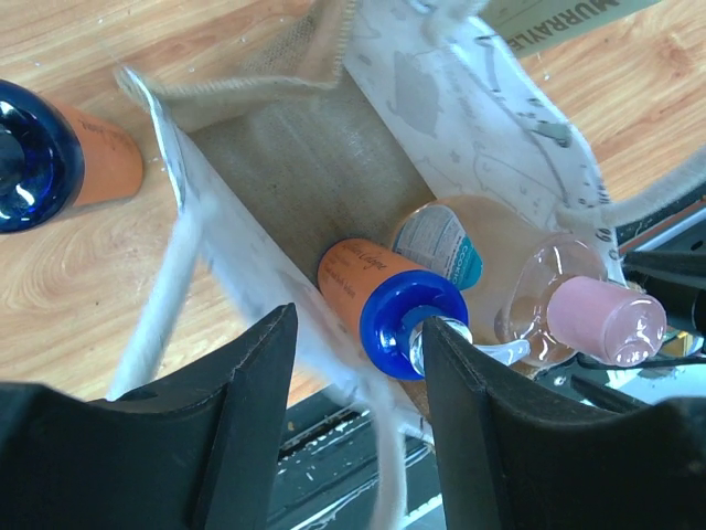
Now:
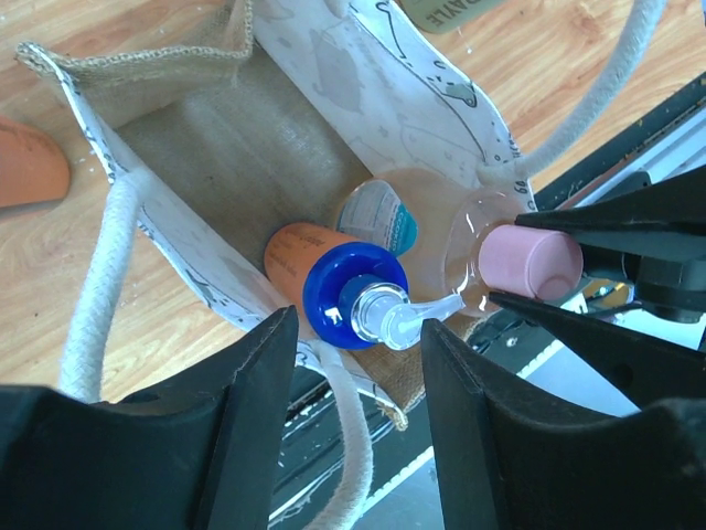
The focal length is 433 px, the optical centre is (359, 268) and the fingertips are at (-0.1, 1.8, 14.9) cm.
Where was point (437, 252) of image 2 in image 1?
[503, 294]
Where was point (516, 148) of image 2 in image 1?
[606, 194]
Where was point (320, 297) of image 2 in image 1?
[378, 323]
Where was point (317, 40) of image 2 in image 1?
[400, 61]
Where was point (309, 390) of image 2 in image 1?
[344, 407]
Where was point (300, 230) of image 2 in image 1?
[359, 248]
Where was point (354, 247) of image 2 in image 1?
[417, 276]
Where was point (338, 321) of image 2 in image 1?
[393, 350]
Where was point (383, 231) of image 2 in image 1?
[444, 261]
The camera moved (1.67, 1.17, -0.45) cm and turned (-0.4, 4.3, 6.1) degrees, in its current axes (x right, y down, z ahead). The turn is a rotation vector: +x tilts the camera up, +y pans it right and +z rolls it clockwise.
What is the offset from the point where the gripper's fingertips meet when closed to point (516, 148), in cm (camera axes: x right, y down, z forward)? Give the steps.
Match in image 1: (606, 194)
Lens distortion: small
With the camera's turn undone = (606, 194) rotated by (0.4, -4.3, -6.1) degrees = (556, 171)
Parallax in x = 556 - 516 = 40 px
Pixels from centre = 556 - 359 = 197 px
Depth = (focal length × move right - pixels from centre × move ahead) / parallax = (433 × 1.67 - 197 × (-0.45)) / 40 = (723.11 - (-88.65)) / 40 = 811.76 / 40 = 20.3 cm
Right of the camera = (x - centre x) × depth / focal length = (516 - 359) × 20.3 / 433 = 7.4 cm
Down from the camera = (y - centre y) × depth / focal length = (148 - 268) × 20.3 / 433 = -5.6 cm
From the fingertips = (right, down, depth) - fingertips = (7.4, -5.6, 20.3) - (-0.1, 1.8, 14.9) = (7.5, -7.4, 5.4) cm
Between the fingers? no
